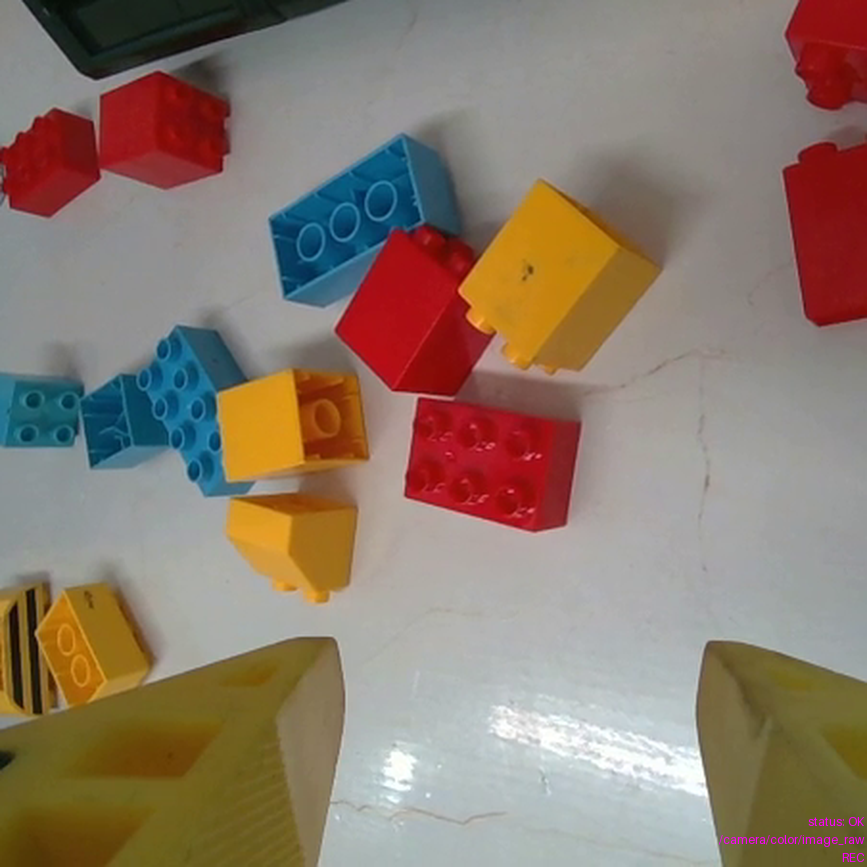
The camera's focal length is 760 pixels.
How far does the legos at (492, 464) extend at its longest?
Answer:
51 millimeters.
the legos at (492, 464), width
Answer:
32 millimeters.
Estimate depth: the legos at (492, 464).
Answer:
217 millimeters.
